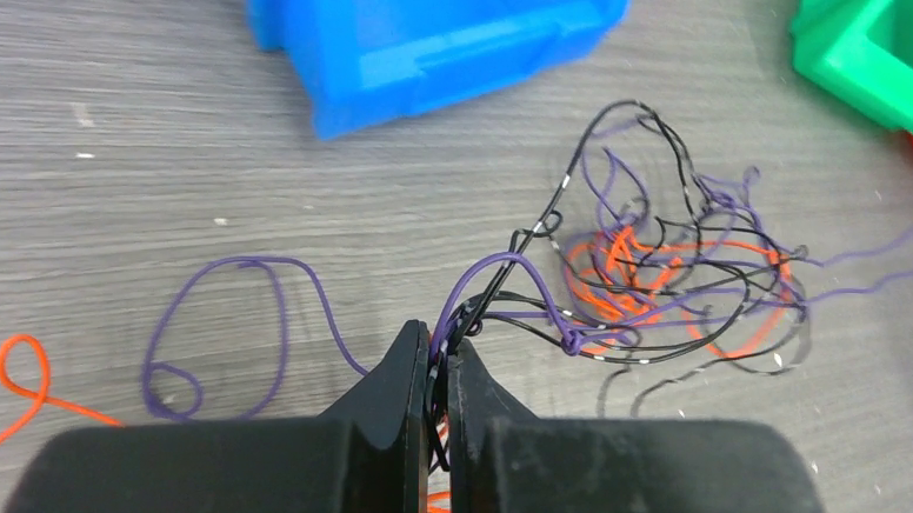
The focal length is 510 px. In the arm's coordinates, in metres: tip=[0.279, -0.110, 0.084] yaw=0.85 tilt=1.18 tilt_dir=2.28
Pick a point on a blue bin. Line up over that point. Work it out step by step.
Blue bin: at (393, 58)
Going straight down, the gripper lands at: (386, 373)
Offset right in the picture: about -0.013 m
Offset up in the picture: about 0.111 m
Picture right, in the arm's axes = (cos(yaw), sin(yaw)) = (cos(0.85), sin(0.85)) = (0.660, 0.751)
Picture up, in the arm's axes = (-sin(yaw), cos(yaw)) = (-0.751, 0.660)
Move = offset right * picture right + offset up * picture up = -0.013 * (0.660, 0.751) + 0.111 * (-0.751, 0.660) = (-0.092, 0.063) m
Goal = tip + move = (0.279, -0.110) + (-0.092, 0.063) = (0.187, -0.047) m
Length of the move = sqrt((-0.092)^2 + 0.063^2) = 0.112 m
Lined up before moving (within 0.02 m)? 0.112 >= 0.02, so no
